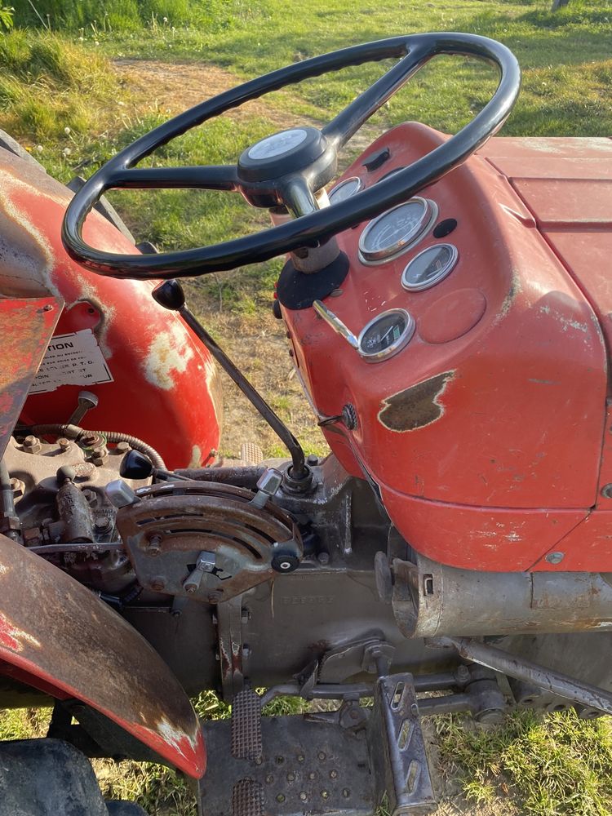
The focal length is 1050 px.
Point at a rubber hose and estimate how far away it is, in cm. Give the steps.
Pixel: (108, 434)
Edges: (33, 426), (163, 460)
Span in the image = sqrt((163 - 33)^2 + (460 - 426)^2) = 134 px
True span ≈ 18.9 cm
Depth = focal length * true span / span in the image = 1050 * 18.9 / 134 = 148.1 cm
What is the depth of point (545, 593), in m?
1.122
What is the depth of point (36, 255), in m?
1.388
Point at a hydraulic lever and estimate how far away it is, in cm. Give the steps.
Pixel: (273, 420)
Edges: (162, 283), (309, 484)
Span in the image = sqrt((309 - 162)^2 + (484 - 283)^2) = 249 px
True span ≈ 29.5 cm
Depth = focal length * true span / span in the image = 1050 * 29.5 / 249 = 124.4 cm
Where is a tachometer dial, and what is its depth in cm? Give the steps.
Pixel: (396, 230)
Edges: (361, 256), (433, 203)
Span in the image = sqrt((433 - 361)^2 + (256 - 203)^2) = 89 px
True span ≈ 10.2 cm
Depth = focal length * true span / span in the image = 1050 * 10.2 / 89 = 120.3 cm
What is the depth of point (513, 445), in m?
1.014
